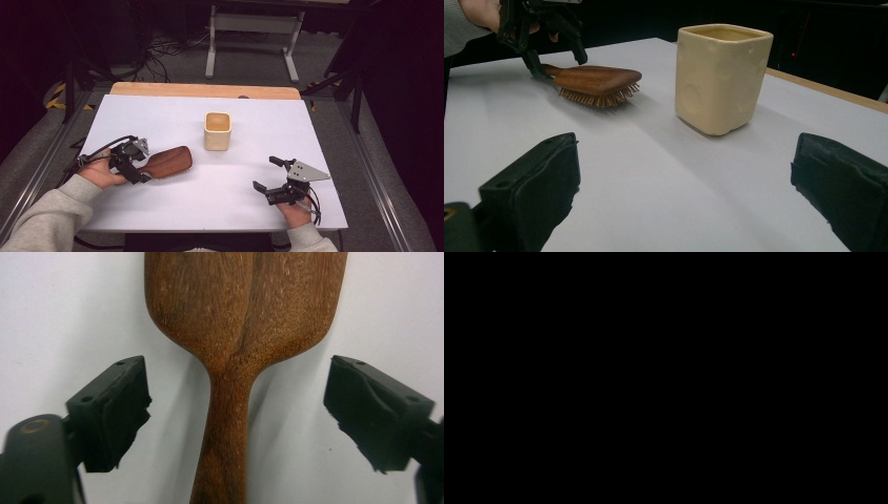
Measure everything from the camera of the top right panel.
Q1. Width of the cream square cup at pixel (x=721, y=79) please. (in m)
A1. About 0.097 m, judging by the image.

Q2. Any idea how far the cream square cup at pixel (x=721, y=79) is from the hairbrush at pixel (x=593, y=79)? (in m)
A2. Best guess: 0.170 m.

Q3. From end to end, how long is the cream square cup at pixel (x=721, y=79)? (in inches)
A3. Somewhere around 5.4 in.

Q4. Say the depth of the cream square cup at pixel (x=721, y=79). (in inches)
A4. Close to 8.7 in.

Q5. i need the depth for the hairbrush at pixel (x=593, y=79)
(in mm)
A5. 300 mm from the camera.

